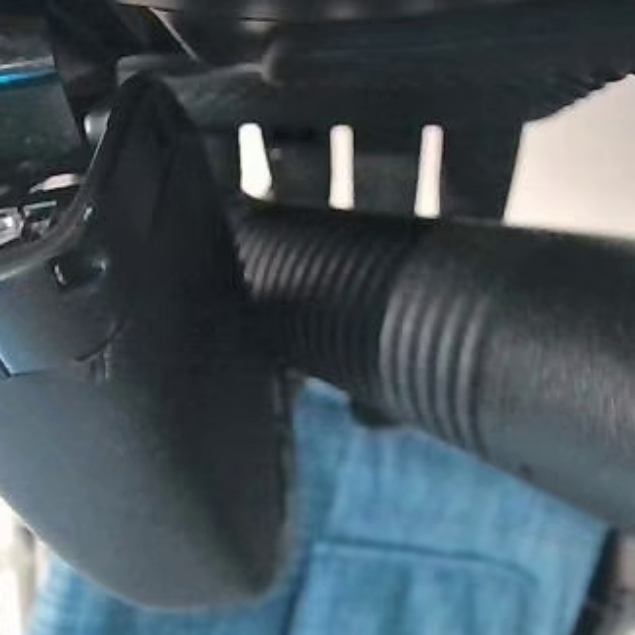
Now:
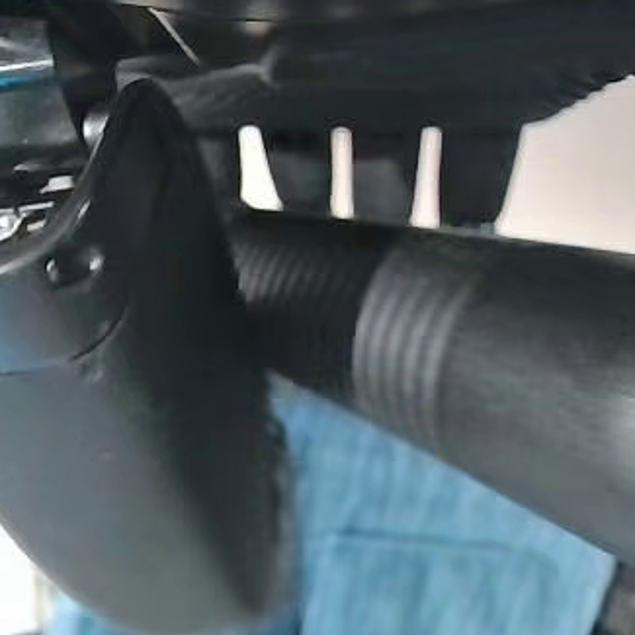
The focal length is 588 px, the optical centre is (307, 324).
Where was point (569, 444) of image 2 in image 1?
moved
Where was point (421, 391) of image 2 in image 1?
moved
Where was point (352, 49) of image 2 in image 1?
on the gripper
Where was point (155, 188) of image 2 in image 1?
on the gripper
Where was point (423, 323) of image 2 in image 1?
moved
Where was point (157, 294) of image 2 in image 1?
on the gripper
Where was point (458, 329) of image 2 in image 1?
moved
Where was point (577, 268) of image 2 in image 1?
on the gripper
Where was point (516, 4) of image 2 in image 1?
on the gripper
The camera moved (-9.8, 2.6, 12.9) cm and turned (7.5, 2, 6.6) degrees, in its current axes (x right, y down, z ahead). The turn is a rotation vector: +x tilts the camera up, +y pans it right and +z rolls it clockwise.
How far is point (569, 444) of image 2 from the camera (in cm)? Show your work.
In image 1: it moved, so can't triangulate
Estimated depth: about 6.4 cm
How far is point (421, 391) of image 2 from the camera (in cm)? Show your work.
In image 1: it moved, so can't triangulate
Estimated depth: about 7.6 cm
